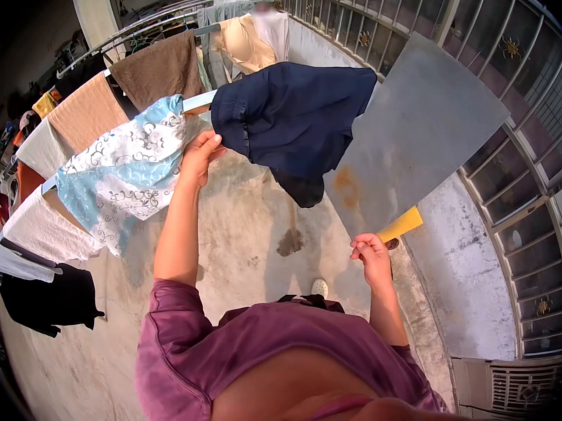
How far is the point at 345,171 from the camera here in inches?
54.27

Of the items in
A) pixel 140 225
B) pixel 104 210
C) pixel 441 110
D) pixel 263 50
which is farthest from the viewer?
pixel 140 225

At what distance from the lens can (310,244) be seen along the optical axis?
142.5 centimetres

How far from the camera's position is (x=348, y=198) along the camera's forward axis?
1.41 meters

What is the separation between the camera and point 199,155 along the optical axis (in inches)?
14.73

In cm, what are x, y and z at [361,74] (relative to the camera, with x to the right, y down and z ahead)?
(17.0, -29.2, 36.8)

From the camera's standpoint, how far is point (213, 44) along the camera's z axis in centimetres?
57.8

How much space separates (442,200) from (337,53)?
1.22m

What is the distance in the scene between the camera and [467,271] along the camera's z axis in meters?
0.80

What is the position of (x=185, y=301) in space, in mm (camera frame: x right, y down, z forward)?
(-146, 139, 285)

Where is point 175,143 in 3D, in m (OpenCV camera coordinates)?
(-0.178, -0.111, 0.318)

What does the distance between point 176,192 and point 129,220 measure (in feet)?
0.84

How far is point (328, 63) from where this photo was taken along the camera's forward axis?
4.496ft

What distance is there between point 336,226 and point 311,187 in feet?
3.06

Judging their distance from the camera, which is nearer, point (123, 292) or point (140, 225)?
point (123, 292)

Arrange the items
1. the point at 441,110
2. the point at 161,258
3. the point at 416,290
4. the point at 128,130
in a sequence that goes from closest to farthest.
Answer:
the point at 128,130 < the point at 161,258 < the point at 441,110 < the point at 416,290

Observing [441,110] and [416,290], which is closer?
[441,110]

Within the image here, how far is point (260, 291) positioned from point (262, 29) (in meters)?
1.38

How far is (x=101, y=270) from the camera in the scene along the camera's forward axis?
1.32 metres

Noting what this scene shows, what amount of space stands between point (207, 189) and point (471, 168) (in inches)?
68.25

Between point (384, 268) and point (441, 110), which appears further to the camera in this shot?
point (441, 110)

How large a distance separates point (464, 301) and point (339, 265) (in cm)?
90.3

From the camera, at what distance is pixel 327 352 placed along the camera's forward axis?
0.696ft
